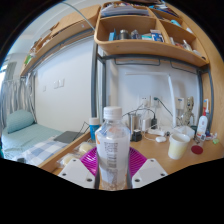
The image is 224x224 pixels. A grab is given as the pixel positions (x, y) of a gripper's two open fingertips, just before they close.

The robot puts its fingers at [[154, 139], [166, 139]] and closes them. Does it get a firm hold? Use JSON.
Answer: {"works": true}

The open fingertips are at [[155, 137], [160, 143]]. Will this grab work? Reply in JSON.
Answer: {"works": true}

